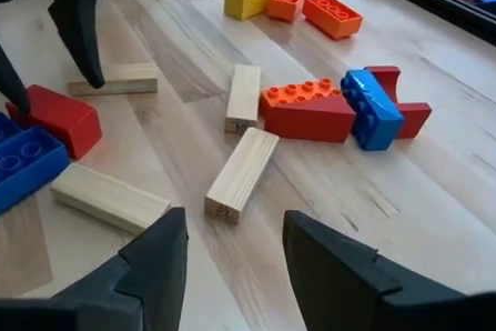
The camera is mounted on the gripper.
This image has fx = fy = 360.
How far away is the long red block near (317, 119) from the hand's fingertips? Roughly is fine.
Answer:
Roughly 19 cm.
